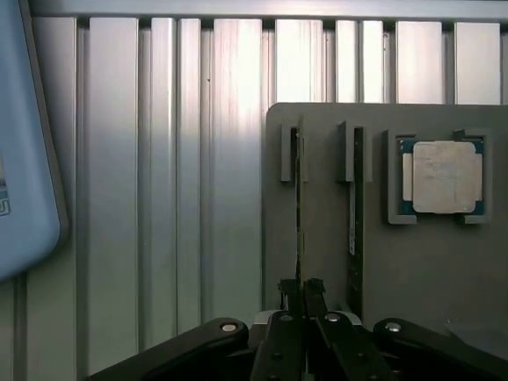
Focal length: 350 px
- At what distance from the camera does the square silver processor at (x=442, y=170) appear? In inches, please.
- 8.1 inches.
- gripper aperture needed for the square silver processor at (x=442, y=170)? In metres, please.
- My estimate is 0.048 metres.
